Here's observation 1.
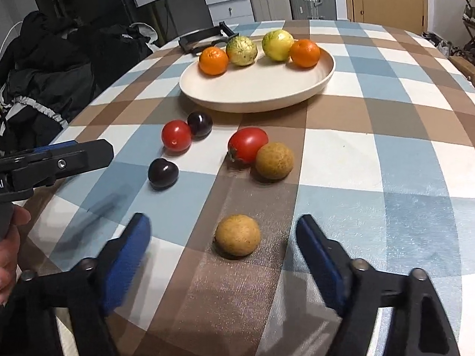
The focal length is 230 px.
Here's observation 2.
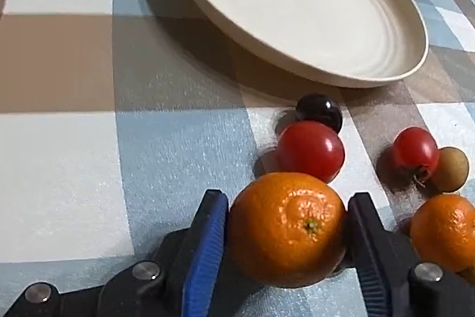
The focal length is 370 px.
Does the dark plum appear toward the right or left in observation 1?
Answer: left
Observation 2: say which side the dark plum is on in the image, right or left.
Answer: right
